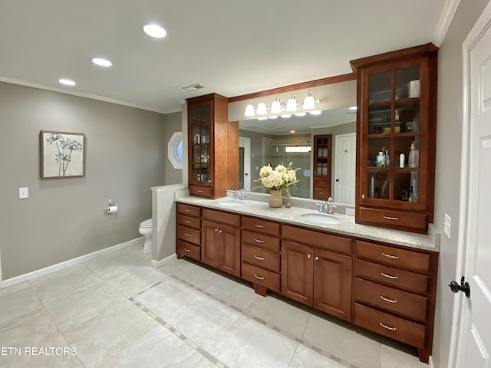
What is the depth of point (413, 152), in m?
1.865
